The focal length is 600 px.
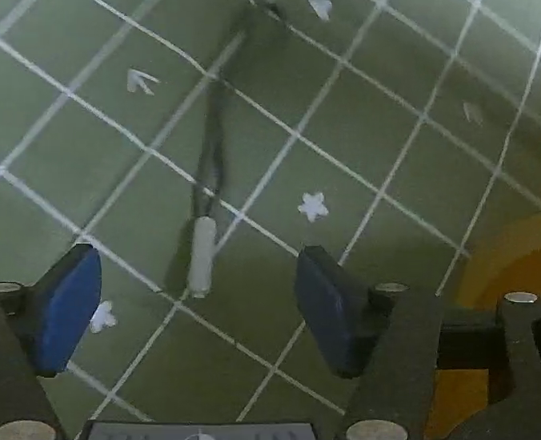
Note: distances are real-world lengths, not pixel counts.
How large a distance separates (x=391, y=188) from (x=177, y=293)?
0.111 metres

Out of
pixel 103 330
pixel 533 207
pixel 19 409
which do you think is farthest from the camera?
pixel 533 207

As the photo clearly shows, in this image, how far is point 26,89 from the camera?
0.826ft

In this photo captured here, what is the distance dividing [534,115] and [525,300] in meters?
0.249

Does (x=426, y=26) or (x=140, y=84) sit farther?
(x=426, y=26)

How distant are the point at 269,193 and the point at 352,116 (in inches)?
2.30

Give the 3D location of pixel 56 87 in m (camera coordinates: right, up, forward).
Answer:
(-0.098, 0.059, 0.255)

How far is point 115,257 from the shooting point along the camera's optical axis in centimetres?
24.3

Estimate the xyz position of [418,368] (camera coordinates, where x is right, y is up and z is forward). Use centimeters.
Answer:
(2.1, -2.1, 8.1)

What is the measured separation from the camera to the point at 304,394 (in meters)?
0.247

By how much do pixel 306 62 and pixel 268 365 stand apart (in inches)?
5.70

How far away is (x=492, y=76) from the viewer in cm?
31.2

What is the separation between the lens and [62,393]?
0.224 m

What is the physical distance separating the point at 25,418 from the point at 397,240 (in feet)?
0.743

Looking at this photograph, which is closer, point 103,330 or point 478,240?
point 103,330

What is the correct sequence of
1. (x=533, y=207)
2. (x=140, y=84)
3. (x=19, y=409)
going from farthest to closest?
(x=533, y=207), (x=140, y=84), (x=19, y=409)

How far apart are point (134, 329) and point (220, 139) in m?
0.093

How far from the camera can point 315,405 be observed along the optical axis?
0.810 feet

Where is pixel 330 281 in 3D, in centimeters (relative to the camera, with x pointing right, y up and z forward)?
(1.2, -1.3, 12.0)

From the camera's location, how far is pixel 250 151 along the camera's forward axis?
268mm

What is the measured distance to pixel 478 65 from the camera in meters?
0.311

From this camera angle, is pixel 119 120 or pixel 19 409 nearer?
pixel 19 409

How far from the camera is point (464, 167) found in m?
0.292
